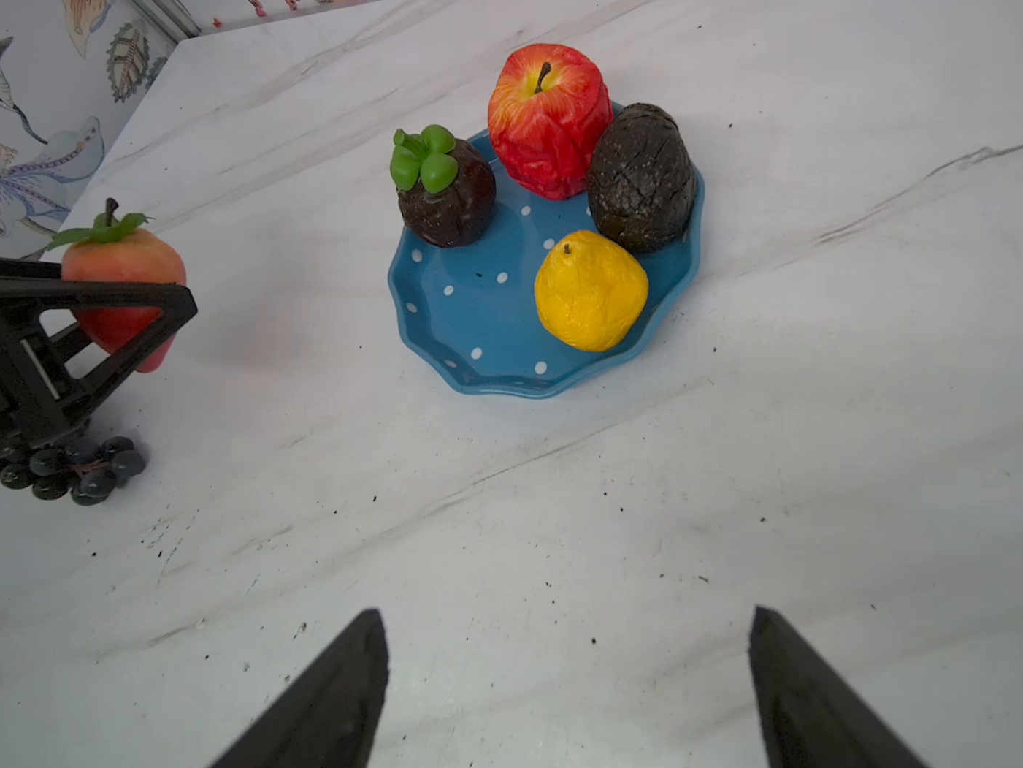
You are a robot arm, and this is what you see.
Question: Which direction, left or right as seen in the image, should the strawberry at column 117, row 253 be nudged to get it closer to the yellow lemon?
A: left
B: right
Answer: B

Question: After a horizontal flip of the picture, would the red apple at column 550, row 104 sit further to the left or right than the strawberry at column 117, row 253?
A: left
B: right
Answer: A

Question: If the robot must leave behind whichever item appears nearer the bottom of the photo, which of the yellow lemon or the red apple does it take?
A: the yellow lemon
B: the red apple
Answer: B

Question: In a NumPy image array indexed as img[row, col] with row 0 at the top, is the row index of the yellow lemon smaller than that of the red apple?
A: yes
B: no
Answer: B

